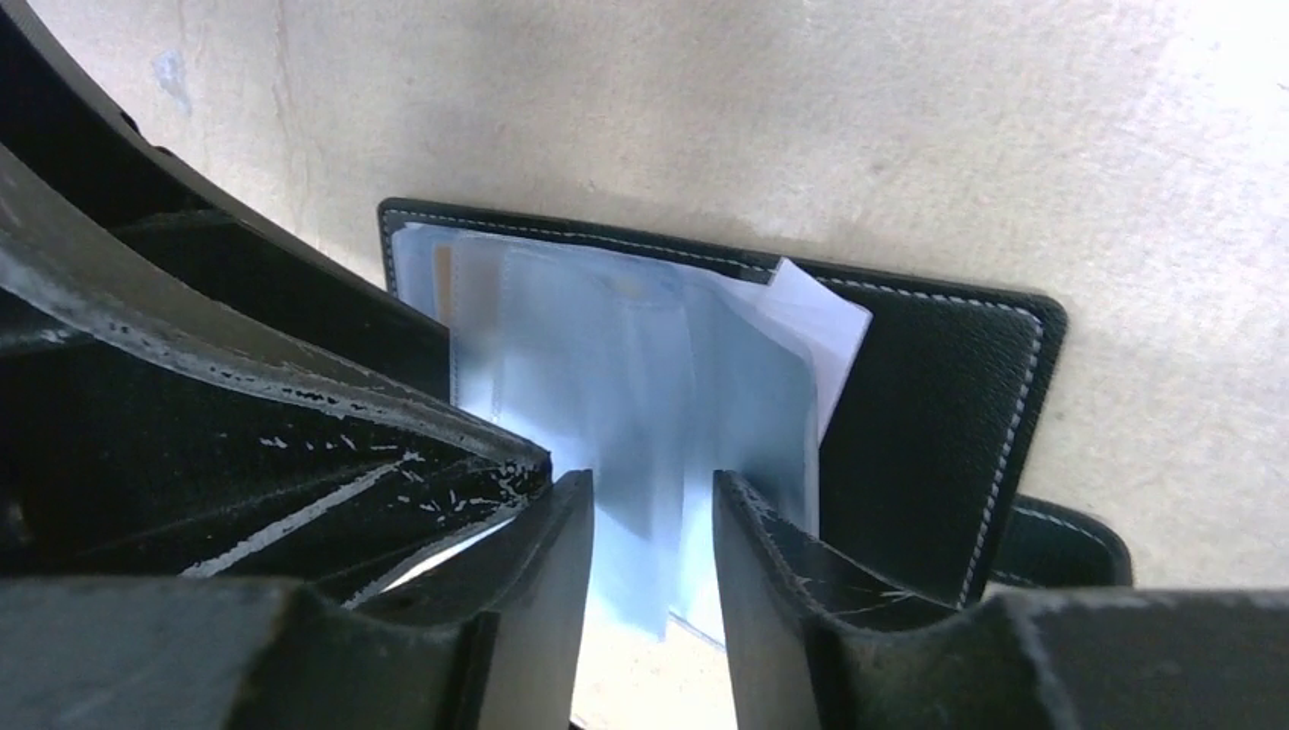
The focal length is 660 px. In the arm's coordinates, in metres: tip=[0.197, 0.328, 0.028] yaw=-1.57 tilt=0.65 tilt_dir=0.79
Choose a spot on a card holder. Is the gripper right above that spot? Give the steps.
Card holder: at (927, 437)
Where the gripper would land: (663, 476)
Gap right in the image ≈ 0.055 m
Gap up in the image ≈ 0.021 m
Image right, in the arm's axes = (cos(yaw), sin(yaw)) = (cos(-1.57), sin(-1.57)) = (0.001, -1.000)
Image up, in the arm's axes = (-sin(yaw), cos(yaw)) = (1.000, 0.001)
Move = gap right · image right + gap up · image up = 0.055 · (0.001, -1.000) + 0.021 · (1.000, 0.001) = (0.021, -0.055) m
New position = tip + move = (0.197, 0.328) + (0.021, -0.055) = (0.218, 0.273) m
Distance to move = √(0.021² + (-0.055)²) = 0.059 m
Lined up (within 0.02 m)? 0.059 ≥ 0.02, so no
